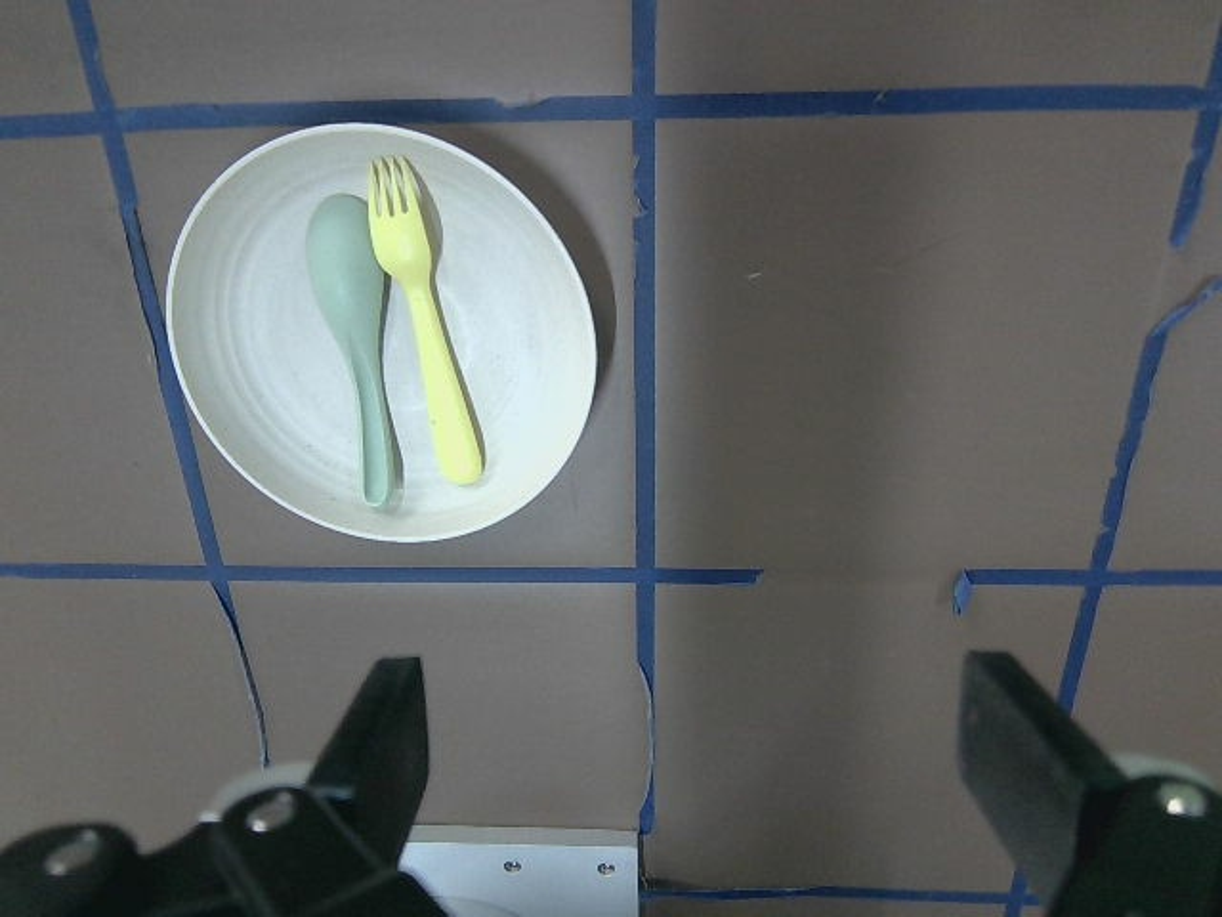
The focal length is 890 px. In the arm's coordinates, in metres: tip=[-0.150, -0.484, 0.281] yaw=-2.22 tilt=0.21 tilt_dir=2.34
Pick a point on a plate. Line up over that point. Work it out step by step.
Plate: pixel (260, 371)
Going straight down, the gripper lands at: (681, 292)
Offset right in the image: about -0.206 m
Offset up in the image: about -0.035 m
Image right, in the arm's axes = (cos(yaw), sin(yaw)) = (cos(-2.22), sin(-2.22)) = (-0.605, -0.797)
Image up, in the arm's axes = (-sin(yaw), cos(yaw)) = (0.797, -0.605)
Move = offset right * image right + offset up * image up = -0.206 * (-0.605, -0.797) + (-0.035) * (0.797, -0.605) = (0.097, 0.185) m
Goal = tip + move = (-0.150, -0.484) + (0.097, 0.185) = (-0.053, -0.299) m
Distance to move = sqrt(0.097^2 + 0.185^2) = 0.209 m
Lined up already (within 0.02 m)? 0.209 >= 0.02, so no
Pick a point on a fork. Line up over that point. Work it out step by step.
Fork: pixel (396, 220)
Going straight down, the gripper lands at: (681, 292)
Offset right in the image: about -0.126 m
Offset up in the image: about 0.039 m
Image right, in the arm's axes = (cos(yaw), sin(yaw)) = (cos(-2.22), sin(-2.22)) = (-0.605, -0.797)
Image up, in the arm's axes = (-sin(yaw), cos(yaw)) = (0.797, -0.605)
Move = offset right * image right + offset up * image up = -0.126 * (-0.605, -0.797) + 0.039 * (0.797, -0.605) = (0.107, 0.077) m
Goal = tip + move = (-0.150, -0.484) + (0.107, 0.077) = (-0.043, -0.407) m
Distance to move = sqrt(0.107^2 + 0.077^2) = 0.132 m
Lined up already (within 0.02 m)? 0.132 >= 0.02, so no
